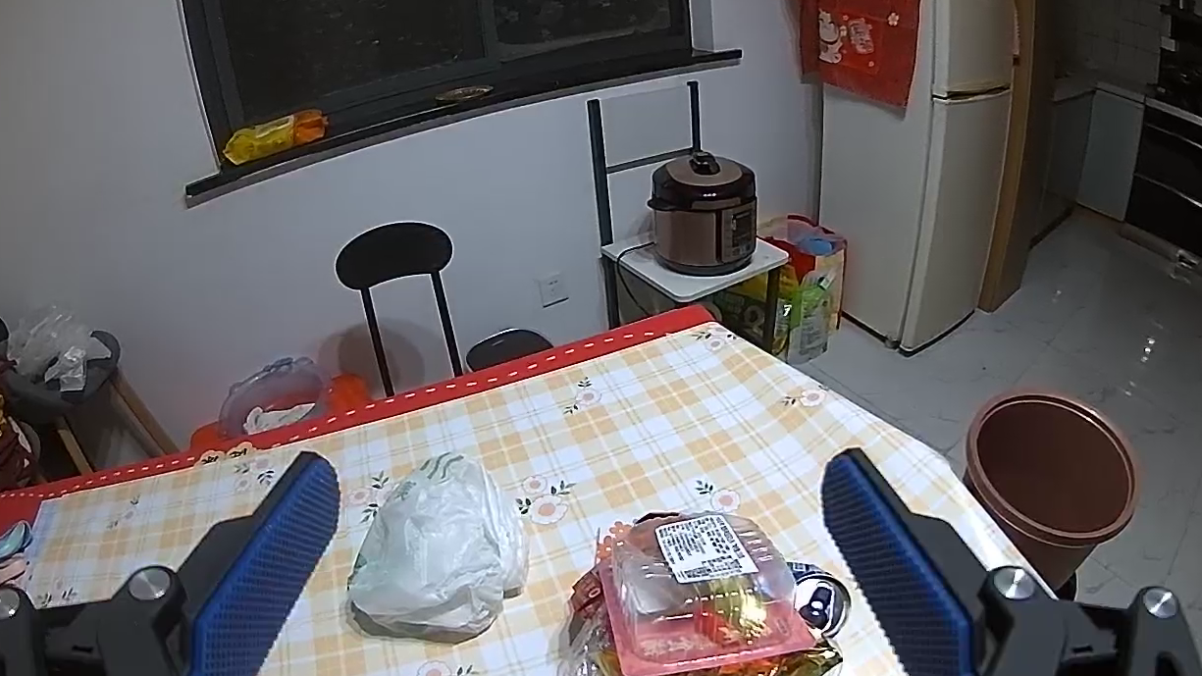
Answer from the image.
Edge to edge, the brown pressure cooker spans 26 centimeters.
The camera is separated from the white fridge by 159 centimeters.
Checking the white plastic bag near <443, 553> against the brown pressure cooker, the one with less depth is the white plastic bag.
